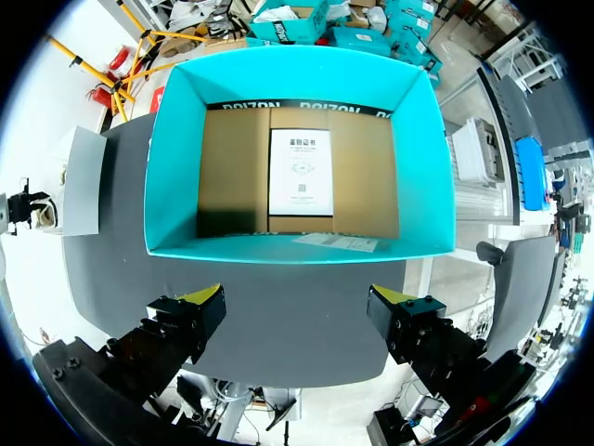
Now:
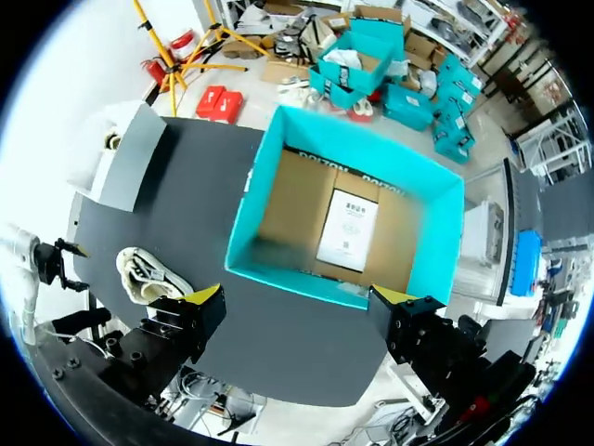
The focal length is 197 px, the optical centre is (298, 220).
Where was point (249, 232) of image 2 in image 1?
[183, 209]
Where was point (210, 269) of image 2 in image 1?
[169, 262]
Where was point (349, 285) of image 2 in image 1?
[316, 235]
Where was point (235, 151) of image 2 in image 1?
hidden
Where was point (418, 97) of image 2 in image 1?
[368, 33]
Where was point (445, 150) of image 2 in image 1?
hidden
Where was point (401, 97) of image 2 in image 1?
[350, 36]
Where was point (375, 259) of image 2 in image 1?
[345, 197]
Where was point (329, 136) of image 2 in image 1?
[237, 72]
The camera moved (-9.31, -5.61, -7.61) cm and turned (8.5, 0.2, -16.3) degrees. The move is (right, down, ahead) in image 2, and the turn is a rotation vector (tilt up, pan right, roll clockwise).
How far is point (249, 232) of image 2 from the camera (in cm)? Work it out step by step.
Same point in image 1: (183, 209)
Lens distortion: too large to triangulate
Estimated depth ≈ 35.7 cm
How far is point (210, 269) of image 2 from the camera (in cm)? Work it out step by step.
Same point in image 1: (169, 262)
Lens distortion: too large to triangulate
Estimated depth ≈ 41.3 cm
